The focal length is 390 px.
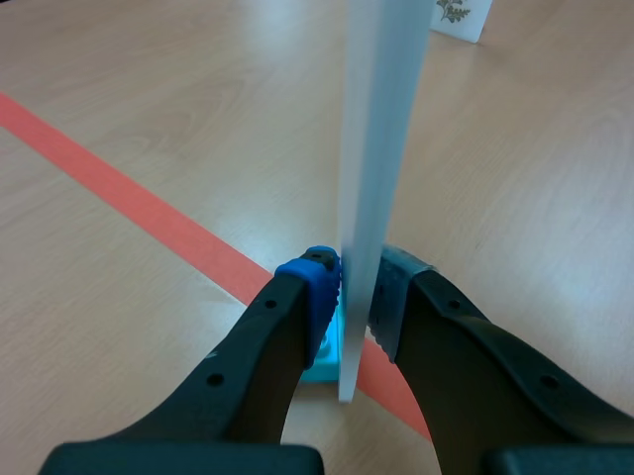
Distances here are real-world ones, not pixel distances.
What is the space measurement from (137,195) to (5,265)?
0.222ft

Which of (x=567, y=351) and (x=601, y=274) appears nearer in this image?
(x=567, y=351)

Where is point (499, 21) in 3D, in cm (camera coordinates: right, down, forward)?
(15.5, -19.5, 33.4)

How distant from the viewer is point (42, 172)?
21.9 cm

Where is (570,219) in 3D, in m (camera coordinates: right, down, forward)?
(0.130, -0.014, 0.201)

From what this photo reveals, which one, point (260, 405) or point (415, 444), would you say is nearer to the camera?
point (260, 405)

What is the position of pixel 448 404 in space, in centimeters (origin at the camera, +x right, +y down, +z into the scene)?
(2.8, 3.5, 8.6)

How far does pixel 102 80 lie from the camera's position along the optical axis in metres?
0.27

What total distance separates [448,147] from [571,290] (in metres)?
0.10

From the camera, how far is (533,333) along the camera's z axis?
0.536 feet

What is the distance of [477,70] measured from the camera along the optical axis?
28.5 centimetres

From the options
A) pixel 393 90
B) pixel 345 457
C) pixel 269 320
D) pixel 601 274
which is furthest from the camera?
pixel 601 274

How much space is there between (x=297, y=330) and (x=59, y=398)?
0.11 meters

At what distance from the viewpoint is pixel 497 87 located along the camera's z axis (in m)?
0.27

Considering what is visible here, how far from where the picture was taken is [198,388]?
6.5 centimetres

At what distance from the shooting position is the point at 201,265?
0.600 ft

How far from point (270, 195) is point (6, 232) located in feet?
0.44

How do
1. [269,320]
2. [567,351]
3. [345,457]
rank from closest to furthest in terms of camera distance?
[269,320] < [345,457] < [567,351]

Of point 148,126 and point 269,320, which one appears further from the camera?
point 148,126

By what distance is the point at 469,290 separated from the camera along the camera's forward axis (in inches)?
6.91

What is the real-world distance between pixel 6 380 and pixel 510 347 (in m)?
0.18

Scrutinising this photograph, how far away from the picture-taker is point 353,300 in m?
0.10

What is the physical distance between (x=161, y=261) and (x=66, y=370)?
58mm
